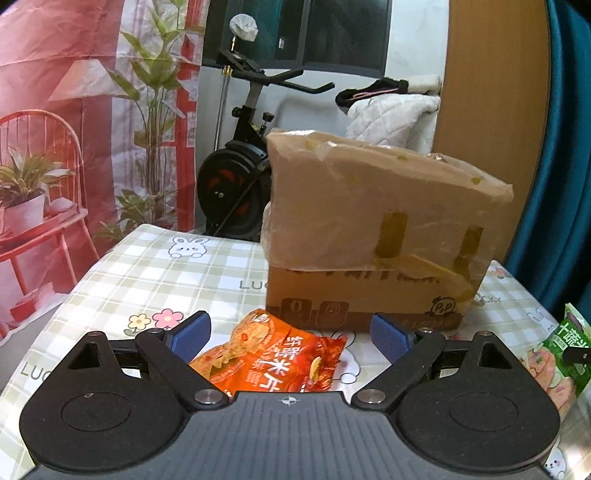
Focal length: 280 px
Operator: Find the distance between the exercise bike at (240, 174) and the camera.
1. 101.6 inches 2. 49.5 inches
Robot: 2
Operator: Is it the case that the printed red backdrop at (74, 129) is closer to the camera than the taped cardboard box at (373, 236)?
1. No 2. Yes
Robot: 1
Operator: From the viewpoint of this shot, is the wooden panel at (495, 85) under 11 inches away?
1. Yes 2. No
Robot: 2
Operator: Check if the orange snack packet at (275, 360) is closer to camera than the checked tablecloth at (155, 270).
1. Yes 2. No
Robot: 1
Operator: The spot at (392, 199) to the taped cardboard box at (373, 236), how far?
1. 1.1 inches 2. 1.7 inches
Robot: 2
